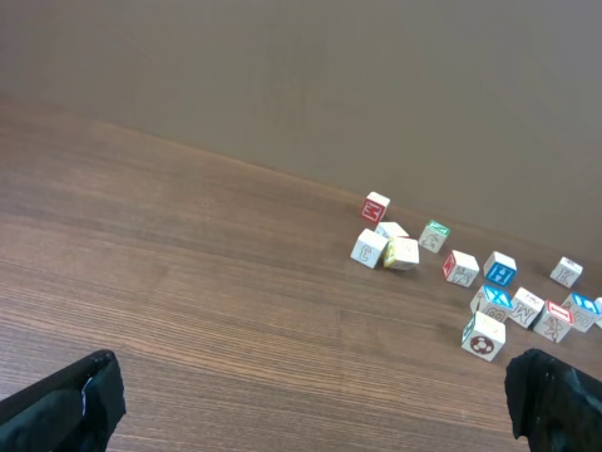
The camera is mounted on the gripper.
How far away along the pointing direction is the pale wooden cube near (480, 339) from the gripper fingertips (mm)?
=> 233 millimetres
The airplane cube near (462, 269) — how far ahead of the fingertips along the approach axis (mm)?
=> 348 millimetres
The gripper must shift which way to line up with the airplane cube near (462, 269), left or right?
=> right
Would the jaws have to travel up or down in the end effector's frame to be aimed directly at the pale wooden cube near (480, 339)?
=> down
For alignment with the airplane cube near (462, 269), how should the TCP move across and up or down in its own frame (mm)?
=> right by 169 millimetres, down by 190 millimetres
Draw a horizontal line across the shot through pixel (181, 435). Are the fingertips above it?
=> yes
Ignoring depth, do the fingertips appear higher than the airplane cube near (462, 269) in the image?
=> no
